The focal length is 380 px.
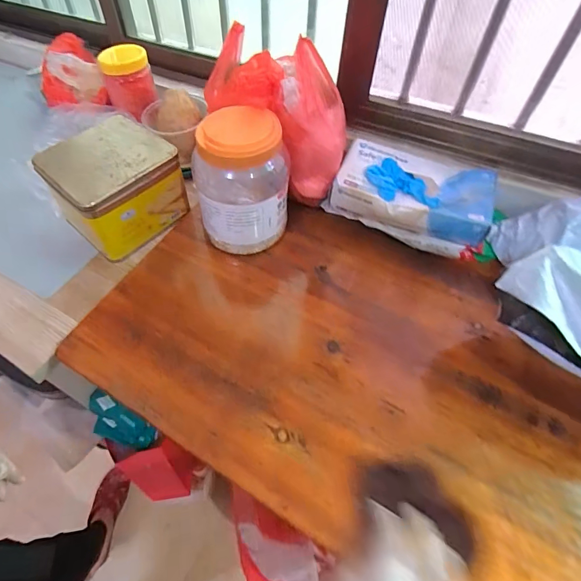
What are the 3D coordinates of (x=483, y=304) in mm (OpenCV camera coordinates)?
(275, 17, 578)

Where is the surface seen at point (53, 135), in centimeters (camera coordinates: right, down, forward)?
(-45.4, -29.8, 65.5)

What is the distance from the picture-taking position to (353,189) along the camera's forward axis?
59.0cm

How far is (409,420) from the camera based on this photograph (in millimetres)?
480

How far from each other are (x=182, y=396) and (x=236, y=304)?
15.4 cm

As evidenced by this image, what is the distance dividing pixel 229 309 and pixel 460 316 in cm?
33.0

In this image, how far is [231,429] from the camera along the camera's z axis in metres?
0.46

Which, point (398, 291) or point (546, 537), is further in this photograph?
point (398, 291)

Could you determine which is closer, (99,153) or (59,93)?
(99,153)

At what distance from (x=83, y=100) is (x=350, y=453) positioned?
2.623 feet

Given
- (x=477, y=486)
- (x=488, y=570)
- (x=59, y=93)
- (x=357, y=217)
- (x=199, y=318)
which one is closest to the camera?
(x=488, y=570)

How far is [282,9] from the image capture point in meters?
1.02

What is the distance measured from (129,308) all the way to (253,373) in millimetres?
215

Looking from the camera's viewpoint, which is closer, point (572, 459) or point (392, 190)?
point (572, 459)

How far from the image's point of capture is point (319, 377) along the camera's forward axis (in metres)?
0.50

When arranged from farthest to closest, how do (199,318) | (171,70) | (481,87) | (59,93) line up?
1. (481,87)
2. (171,70)
3. (59,93)
4. (199,318)

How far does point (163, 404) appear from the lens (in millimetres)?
472

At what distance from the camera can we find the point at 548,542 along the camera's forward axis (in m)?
0.43

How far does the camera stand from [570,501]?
0.45 metres

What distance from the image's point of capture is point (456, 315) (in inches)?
22.37

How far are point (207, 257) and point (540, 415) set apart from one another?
0.49 metres

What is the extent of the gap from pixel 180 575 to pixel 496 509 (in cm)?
88.3

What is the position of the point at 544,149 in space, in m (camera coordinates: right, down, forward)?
(0.387, -0.220, 0.607)
